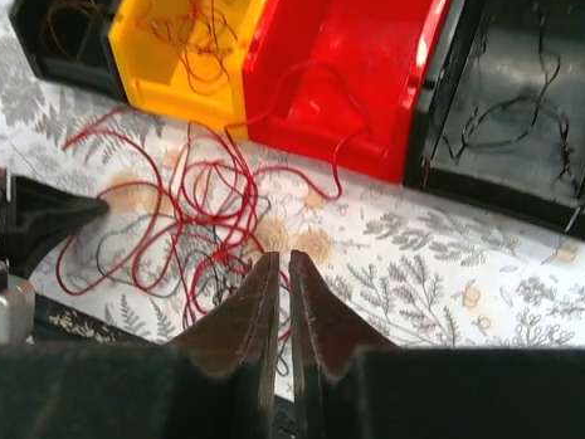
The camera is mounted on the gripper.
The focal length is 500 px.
- If I wanted my jaws lined up with the black bin near x=532, y=125, how far would I slide sideways?
- 170 millimeters right
- how much further forward from the jaw tips to the black bin near x=532, y=125
- roughly 178 millimeters
